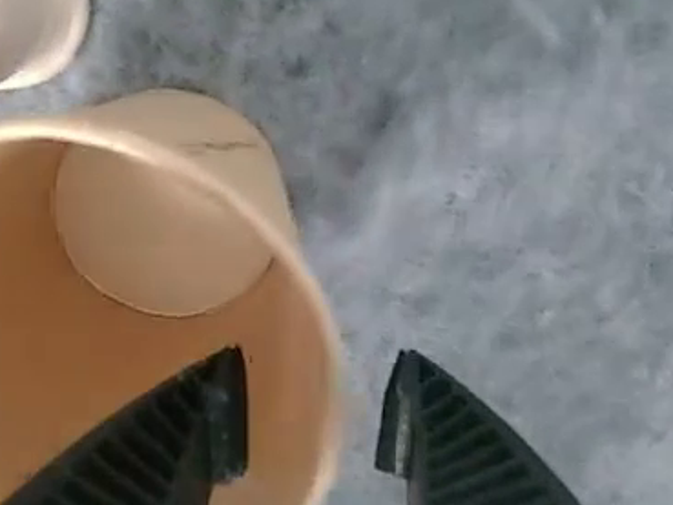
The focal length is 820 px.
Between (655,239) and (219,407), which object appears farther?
(655,239)

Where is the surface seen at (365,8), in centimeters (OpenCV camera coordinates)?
(0.6, -5.2, 17.4)

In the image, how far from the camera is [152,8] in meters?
0.174

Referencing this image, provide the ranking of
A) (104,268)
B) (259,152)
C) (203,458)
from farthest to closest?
(104,268)
(259,152)
(203,458)

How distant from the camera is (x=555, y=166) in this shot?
0.185 metres

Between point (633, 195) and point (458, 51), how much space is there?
0.171 ft

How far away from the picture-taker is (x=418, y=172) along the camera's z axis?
7.32 inches

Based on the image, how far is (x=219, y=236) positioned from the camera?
19.2cm

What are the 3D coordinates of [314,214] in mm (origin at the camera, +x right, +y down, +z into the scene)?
(-5, -9, 189)

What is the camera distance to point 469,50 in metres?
0.177

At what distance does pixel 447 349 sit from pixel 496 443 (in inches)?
3.62

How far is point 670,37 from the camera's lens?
176 mm

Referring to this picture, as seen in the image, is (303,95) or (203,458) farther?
(303,95)

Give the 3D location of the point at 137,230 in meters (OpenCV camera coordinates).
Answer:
(-0.047, -0.005, 0.191)

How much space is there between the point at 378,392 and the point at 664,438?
0.073 metres

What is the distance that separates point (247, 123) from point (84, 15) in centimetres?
4.1

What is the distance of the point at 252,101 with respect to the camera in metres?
0.181

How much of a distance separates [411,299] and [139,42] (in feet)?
0.279

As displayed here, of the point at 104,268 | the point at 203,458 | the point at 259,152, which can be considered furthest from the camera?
the point at 104,268

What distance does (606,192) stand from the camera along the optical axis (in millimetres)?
188

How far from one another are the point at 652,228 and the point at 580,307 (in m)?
0.024

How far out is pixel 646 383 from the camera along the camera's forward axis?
8.06 inches
